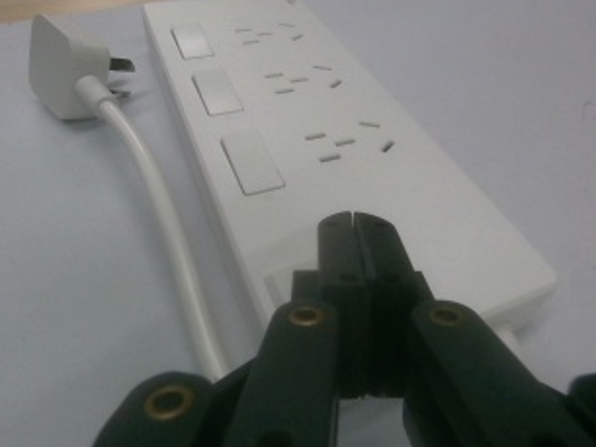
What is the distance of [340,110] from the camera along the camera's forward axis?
169mm

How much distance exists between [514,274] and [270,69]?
0.424ft

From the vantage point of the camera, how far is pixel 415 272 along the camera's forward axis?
8.4 cm

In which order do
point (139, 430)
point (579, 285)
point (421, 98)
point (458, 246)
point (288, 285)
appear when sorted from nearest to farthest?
point (139, 430)
point (288, 285)
point (458, 246)
point (579, 285)
point (421, 98)

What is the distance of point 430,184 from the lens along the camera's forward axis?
144mm

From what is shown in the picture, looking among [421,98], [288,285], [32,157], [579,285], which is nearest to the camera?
[288,285]

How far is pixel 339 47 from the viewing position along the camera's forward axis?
20.4 cm

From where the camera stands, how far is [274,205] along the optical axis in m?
0.133

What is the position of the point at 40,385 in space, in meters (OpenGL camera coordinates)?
(-0.071, -0.045, -0.119)

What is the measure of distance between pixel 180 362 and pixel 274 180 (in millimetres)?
63

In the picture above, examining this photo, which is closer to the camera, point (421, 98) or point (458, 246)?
point (458, 246)

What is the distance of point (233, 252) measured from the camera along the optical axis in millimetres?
124

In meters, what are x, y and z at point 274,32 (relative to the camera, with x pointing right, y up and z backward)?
(-0.012, 0.095, -0.210)

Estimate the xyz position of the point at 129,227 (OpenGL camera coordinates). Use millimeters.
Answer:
(-61, -1, -157)

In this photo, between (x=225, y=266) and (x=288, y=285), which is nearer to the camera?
(x=288, y=285)

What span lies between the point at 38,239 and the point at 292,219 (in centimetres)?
9.3

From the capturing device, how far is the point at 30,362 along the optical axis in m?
0.123

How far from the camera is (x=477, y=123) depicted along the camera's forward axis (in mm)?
212

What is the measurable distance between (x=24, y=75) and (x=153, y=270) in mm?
147

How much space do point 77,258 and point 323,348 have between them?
0.115m

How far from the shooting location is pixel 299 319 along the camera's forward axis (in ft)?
0.238

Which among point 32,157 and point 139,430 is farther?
point 32,157

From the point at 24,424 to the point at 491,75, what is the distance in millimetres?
269
